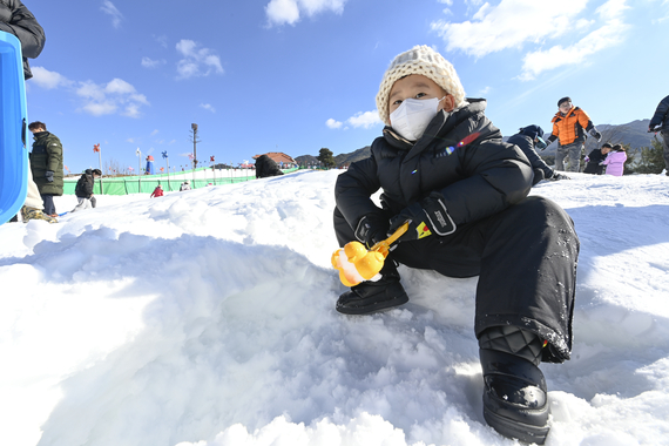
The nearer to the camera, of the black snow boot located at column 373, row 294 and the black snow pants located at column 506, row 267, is the black snow pants.
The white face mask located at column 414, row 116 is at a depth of 89 centimetres.
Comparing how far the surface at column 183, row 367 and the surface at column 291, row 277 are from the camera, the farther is the surface at column 291, row 277.
